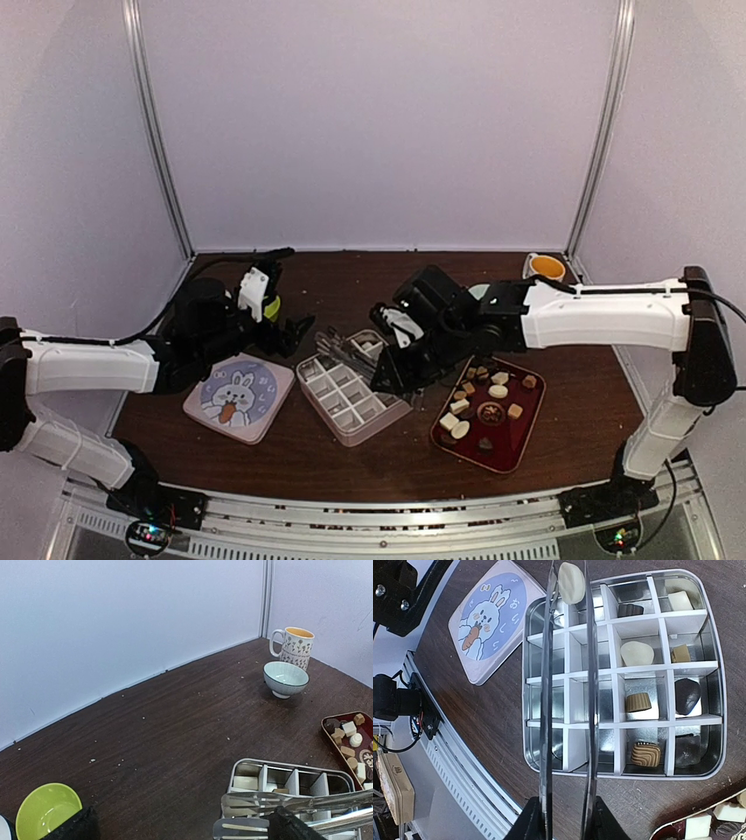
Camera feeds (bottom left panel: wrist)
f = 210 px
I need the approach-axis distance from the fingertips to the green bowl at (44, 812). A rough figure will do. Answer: Around 9cm forward.
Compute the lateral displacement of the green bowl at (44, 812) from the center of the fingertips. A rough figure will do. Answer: Best guess: 21cm to the left.
